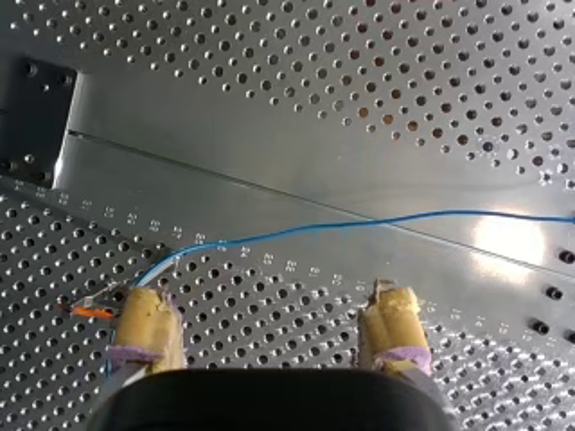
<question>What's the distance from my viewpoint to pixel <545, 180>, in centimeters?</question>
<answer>43.3 cm</answer>
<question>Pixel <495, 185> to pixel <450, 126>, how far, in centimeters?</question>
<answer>5.9 cm</answer>
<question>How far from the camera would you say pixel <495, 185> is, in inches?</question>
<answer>17.1 in</answer>
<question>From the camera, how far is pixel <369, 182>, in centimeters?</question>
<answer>43.9 cm</answer>
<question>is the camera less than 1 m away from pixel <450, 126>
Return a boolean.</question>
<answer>true</answer>
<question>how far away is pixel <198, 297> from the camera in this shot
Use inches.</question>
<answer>17.9 in</answer>
